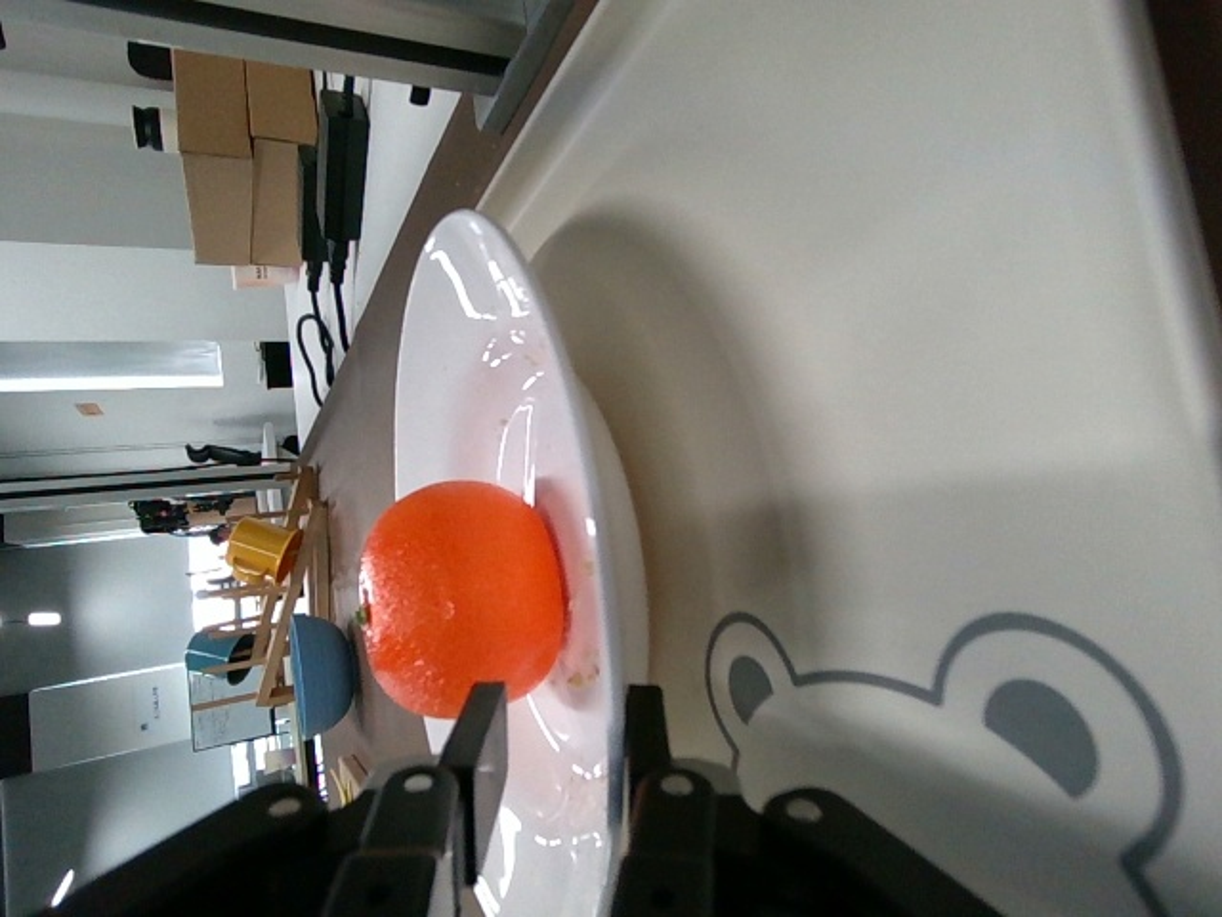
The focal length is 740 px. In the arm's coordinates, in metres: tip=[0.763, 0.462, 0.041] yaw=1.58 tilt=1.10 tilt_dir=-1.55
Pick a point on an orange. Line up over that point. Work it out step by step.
Orange: pixel (461, 568)
Going straight down, the gripper lands at: (719, 691)
Error right in the picture ≈ -0.064 m
Error up in the picture ≈ 0.023 m
Picture right, in the arm's axes = (cos(yaw), sin(yaw)) = (cos(1.58), sin(1.58)) = (-0.009, 1.000)
Picture up, in the arm's axes = (-sin(yaw), cos(yaw)) = (-1.000, -0.009)
Move = error right × picture right + error up × picture up = -0.064 × (-0.009, 1.000) + 0.023 × (-1.000, -0.009) = (-0.022, -0.064) m
New position = tip + move = (0.763, 0.462) + (-0.022, -0.064) = (0.741, 0.398) m
Length of the move = √((-0.022)² + (-0.064)²) = 0.068 m
Lined up to begin with (within 0.02 m)? 0.068 ≥ 0.02, so no
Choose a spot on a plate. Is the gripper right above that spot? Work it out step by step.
Plate: pixel (493, 409)
Going straight down, the gripper lands at: (719, 691)
Error right in the picture ≈ -0.119 m
Error up in the picture ≈ 0.065 m
Picture right, in the arm's axes = (cos(yaw), sin(yaw)) = (cos(1.58), sin(1.58)) = (-0.009, 1.000)
Picture up, in the arm's axes = (-sin(yaw), cos(yaw)) = (-1.000, -0.009)
Move = error right × picture right + error up × picture up = -0.119 × (-0.009, 1.000) + 0.065 × (-1.000, -0.009) = (-0.064, -0.120) m
New position = tip + move = (0.763, 0.462) + (-0.064, -0.120) = (0.699, 0.342) m
Length of the move = √((-0.064)² + (-0.120)²) = 0.136 m
Lined up (within 0.02 m)? 0.136 ≥ 0.02, so no
